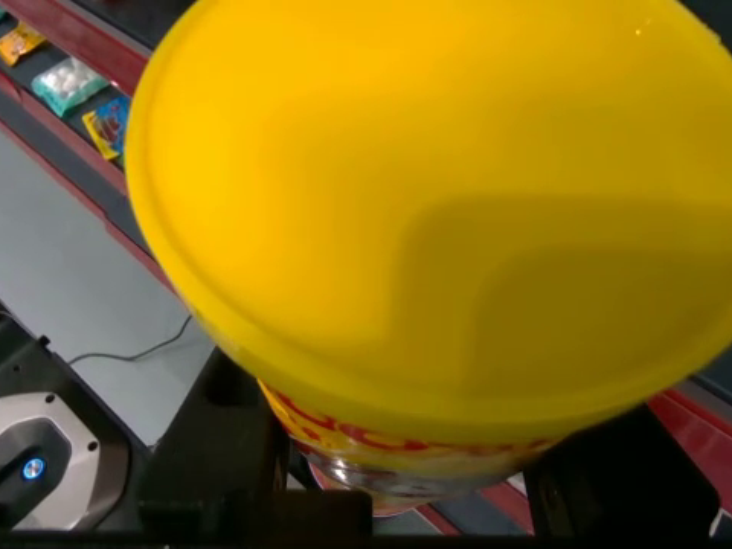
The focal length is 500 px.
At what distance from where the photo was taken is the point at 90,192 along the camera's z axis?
1379mm

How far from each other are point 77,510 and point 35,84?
3.011 ft

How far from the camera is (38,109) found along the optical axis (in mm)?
967

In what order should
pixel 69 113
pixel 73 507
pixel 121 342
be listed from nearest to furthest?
pixel 73 507, pixel 69 113, pixel 121 342

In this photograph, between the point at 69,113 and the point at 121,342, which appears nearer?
the point at 69,113

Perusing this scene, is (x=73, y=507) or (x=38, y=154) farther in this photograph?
(x=38, y=154)

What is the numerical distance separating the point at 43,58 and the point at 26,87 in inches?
3.11

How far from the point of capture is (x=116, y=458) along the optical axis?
0.38 metres

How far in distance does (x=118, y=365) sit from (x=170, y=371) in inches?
5.63

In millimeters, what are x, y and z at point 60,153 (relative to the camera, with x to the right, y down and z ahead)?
(-897, -356, 1452)

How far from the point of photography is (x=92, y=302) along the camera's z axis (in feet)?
4.30

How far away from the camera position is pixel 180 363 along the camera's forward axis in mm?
1224

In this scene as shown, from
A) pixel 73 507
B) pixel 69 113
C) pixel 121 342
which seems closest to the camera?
pixel 73 507

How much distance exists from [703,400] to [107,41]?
44.5 cm

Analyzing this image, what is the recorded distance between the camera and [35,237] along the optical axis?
1412 millimetres

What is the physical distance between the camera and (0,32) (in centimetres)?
108.9

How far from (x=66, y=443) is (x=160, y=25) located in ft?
1.08

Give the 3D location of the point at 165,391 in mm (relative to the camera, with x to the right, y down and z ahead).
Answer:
(-486, 284, 1208)

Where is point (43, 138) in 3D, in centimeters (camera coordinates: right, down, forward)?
(-96.2, -40.8, 147.3)

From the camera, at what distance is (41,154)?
57.45 inches

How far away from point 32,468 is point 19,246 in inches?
50.31

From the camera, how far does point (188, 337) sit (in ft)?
4.08
